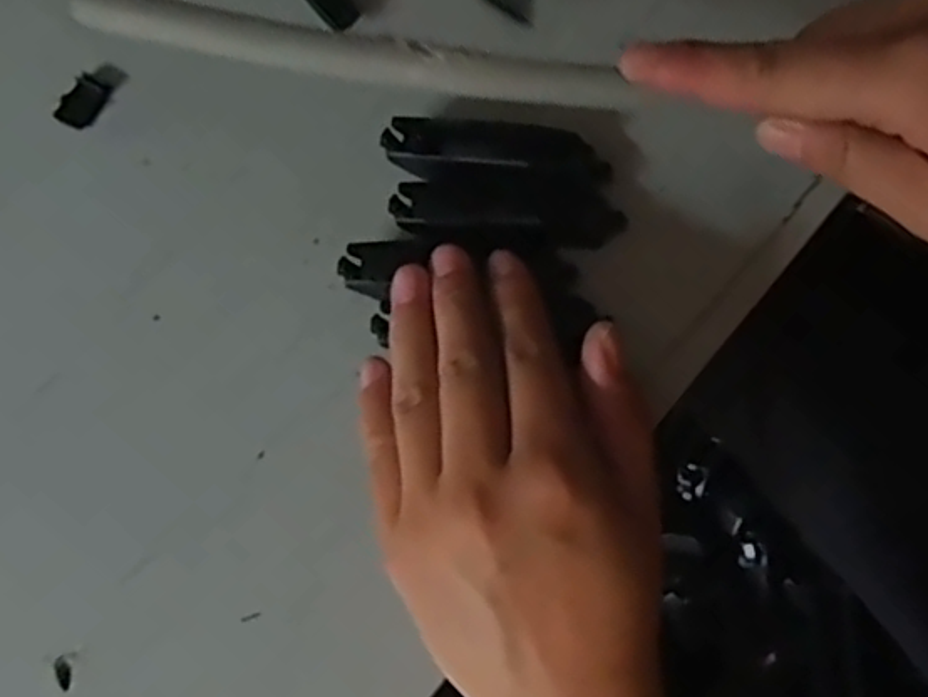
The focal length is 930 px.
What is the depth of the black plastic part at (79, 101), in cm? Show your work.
Edge pixels: (98, 75), (64, 126)
Real size ≈ 2.2 cm
Size in the image = √((98 − 64)² + (126 − 75)²) = 61 px
Distance from the camera = focal length × real size / size in the image = 930 × 2.2 / 61 = 33.5 cm
